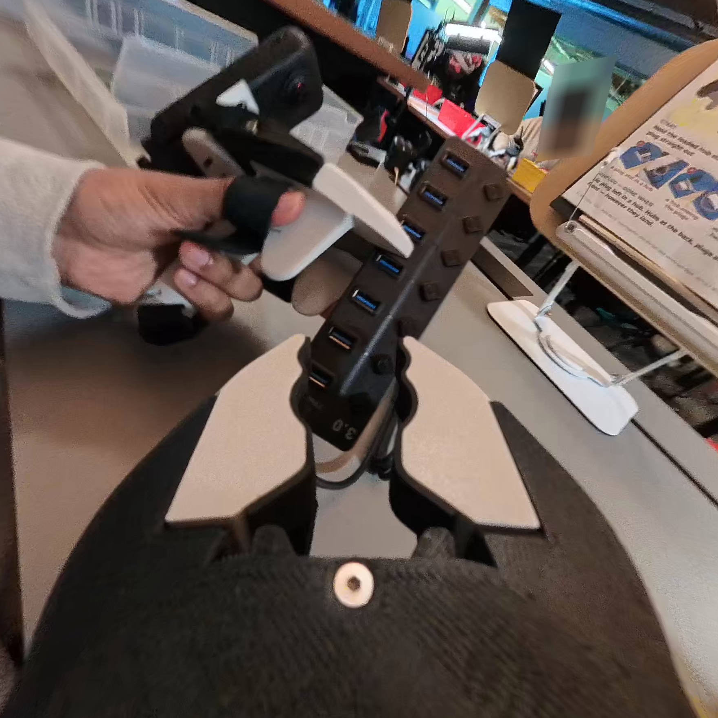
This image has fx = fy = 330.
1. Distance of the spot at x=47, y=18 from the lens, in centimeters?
about 31.9 centimeters
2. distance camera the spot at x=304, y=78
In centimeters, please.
about 20.9 centimeters
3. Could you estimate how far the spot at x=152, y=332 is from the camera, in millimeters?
about 194 millimeters
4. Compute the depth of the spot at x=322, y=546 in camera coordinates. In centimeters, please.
about 17.7 centimeters
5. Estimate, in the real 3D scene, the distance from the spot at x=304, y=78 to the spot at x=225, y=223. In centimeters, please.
about 12.5 centimeters
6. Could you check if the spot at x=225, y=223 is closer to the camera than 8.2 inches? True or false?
true
